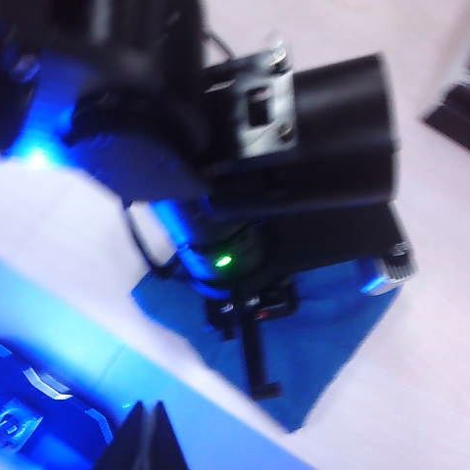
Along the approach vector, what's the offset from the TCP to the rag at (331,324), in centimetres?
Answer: 19.9
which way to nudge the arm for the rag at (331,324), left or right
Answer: right
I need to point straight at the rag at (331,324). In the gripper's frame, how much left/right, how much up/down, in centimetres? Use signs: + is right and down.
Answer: (11.5, 16.0)
